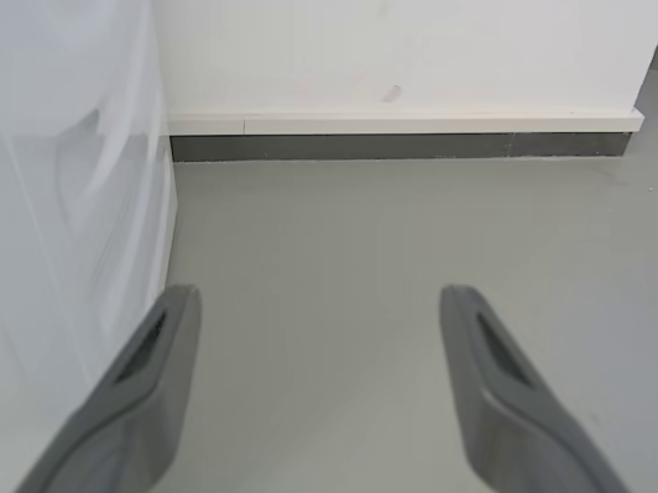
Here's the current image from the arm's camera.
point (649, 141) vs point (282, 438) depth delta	16.9 inches
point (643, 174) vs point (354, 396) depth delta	12.4 inches
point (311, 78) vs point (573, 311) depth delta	6.1 inches
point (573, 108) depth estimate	36.0 inches
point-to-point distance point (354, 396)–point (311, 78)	18.1 inches
